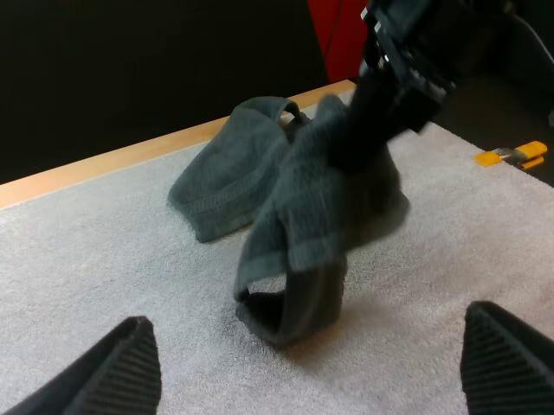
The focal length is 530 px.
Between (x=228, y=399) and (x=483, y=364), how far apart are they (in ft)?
1.35

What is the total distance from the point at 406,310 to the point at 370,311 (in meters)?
0.04

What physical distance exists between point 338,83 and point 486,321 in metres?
0.95

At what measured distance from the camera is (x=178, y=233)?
64.9 centimetres

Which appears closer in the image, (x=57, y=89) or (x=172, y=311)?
(x=172, y=311)

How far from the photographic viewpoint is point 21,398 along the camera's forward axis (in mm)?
470

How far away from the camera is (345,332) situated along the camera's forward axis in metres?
0.53

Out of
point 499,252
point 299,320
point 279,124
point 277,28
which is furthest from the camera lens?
point 277,28

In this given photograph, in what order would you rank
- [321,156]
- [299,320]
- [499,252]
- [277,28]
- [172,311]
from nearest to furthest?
[321,156]
[299,320]
[172,311]
[499,252]
[277,28]

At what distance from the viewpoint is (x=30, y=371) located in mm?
493

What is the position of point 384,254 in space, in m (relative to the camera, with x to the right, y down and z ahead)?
(0.114, 0.045, 0.624)

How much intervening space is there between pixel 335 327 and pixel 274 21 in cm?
82.0

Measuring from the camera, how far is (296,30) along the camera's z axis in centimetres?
120.8

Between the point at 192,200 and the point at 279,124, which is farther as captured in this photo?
the point at 279,124

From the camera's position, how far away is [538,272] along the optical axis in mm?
606

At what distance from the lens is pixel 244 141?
0.75m

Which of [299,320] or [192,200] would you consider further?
[192,200]

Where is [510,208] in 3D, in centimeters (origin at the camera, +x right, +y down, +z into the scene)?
(29.3, -1.1, 70.0)

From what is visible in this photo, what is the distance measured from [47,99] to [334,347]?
687mm

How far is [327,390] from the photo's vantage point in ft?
1.58

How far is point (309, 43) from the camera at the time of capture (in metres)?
1.25

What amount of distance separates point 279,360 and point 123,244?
250 millimetres

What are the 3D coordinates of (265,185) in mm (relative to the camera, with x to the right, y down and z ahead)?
(-30, -42, 692)
